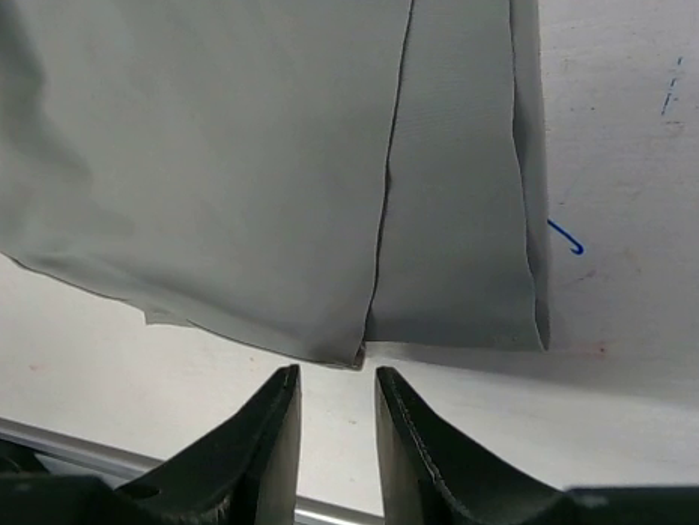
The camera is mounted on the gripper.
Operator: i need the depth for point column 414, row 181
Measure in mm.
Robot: Roughly 121 millimeters from the viewpoint.
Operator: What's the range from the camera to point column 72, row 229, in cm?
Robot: 15.7 centimeters, roughly.
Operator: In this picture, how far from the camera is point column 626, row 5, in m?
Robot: Estimated at 0.087 meters.
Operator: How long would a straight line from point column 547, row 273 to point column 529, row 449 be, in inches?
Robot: Approximately 2.5 inches.
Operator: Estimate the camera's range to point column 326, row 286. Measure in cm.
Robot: Roughly 14.0 centimeters.
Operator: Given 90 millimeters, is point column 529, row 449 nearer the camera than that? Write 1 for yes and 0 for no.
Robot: 0
